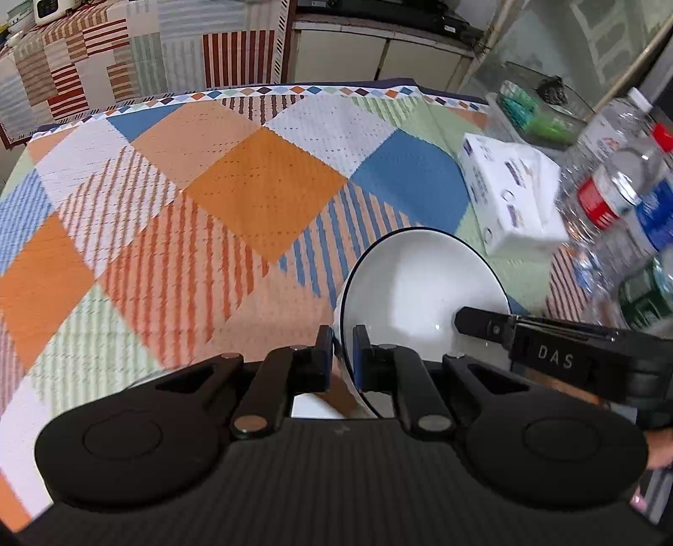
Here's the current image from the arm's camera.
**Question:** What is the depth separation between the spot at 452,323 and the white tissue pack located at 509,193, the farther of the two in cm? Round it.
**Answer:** 8

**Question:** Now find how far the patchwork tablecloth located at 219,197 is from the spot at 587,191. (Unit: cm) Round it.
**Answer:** 40

